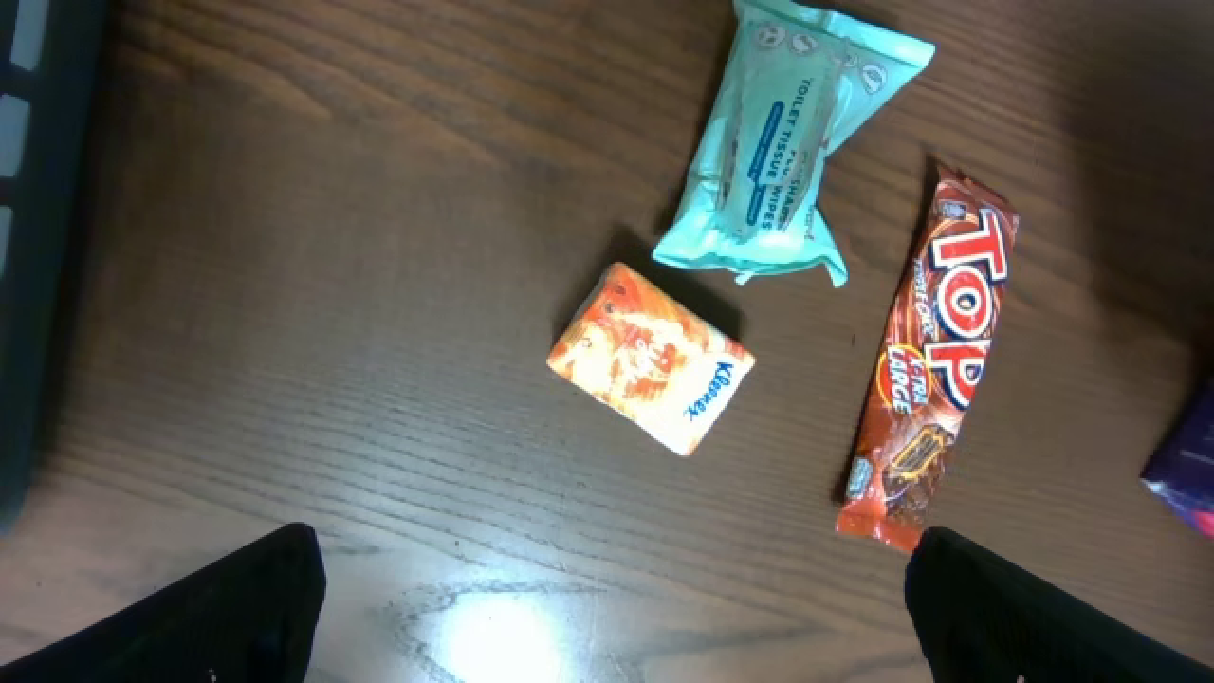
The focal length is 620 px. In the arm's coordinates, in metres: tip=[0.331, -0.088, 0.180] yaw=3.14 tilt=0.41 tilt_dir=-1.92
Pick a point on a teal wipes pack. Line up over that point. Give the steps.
Teal wipes pack: at (820, 67)
Going straight down, the gripper lands at: (550, 388)
Error right in the image ~ 0.104 m
Error up in the image ~ 0.133 m
Image right, in the arm's axes = (cos(yaw), sin(yaw)) = (cos(3.14), sin(3.14)) = (-1.000, 0.002)
Image up, in the arm's axes = (-sin(yaw), cos(yaw)) = (-0.002, -1.000)
Move = error right * image right + error up * image up = 0.104 * (-1.000, 0.002) + 0.133 * (-0.002, -1.000) = (-0.104, -0.133) m
Goal = tip + move = (0.331, -0.088) + (-0.104, -0.133) = (0.227, -0.221) m
Distance to move = sqrt((-0.104)**2 + (-0.133)**2) = 0.169 m
Already lined up (within 0.02 m)? 0.169 >= 0.02, so no
